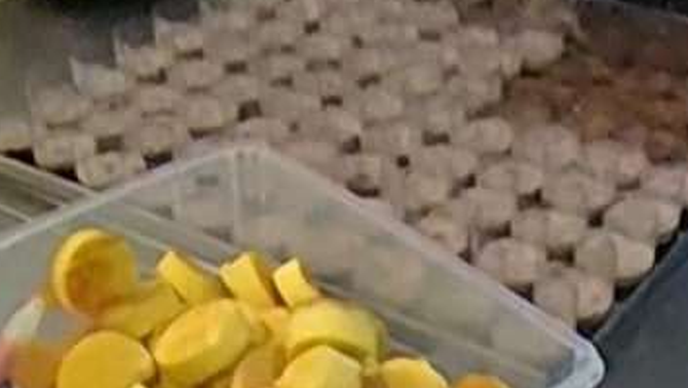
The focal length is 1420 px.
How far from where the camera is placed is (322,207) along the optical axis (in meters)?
1.119

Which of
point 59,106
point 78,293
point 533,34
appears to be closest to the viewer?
point 78,293

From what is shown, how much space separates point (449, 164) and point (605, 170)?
0.126m

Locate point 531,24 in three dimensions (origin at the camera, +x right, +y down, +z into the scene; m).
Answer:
(0.184, -0.167, 1.398)

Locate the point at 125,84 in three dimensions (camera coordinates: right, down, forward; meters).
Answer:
(-0.204, -0.102, 1.319)

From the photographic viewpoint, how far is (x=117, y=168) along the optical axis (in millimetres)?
1201

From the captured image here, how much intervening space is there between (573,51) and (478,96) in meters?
0.134

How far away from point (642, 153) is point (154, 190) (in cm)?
39.9

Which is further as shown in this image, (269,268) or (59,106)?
(59,106)

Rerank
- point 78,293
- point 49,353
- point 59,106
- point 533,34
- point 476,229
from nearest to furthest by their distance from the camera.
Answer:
1. point 49,353
2. point 78,293
3. point 476,229
4. point 59,106
5. point 533,34

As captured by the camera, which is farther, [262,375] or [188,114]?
[188,114]

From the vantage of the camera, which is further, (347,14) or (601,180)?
(347,14)

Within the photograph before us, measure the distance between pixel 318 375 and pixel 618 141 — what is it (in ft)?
1.476

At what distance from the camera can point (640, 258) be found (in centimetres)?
103.6

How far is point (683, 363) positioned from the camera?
102.6cm

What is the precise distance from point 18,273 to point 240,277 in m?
0.155

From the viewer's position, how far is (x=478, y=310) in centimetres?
99.8

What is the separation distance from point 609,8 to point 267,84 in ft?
1.191

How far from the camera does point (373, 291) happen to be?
1.022 meters

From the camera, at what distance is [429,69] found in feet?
4.362

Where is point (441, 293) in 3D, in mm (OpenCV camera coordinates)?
(68, 70, 1005)

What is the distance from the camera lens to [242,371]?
2.895 feet

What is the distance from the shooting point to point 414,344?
3.234 ft
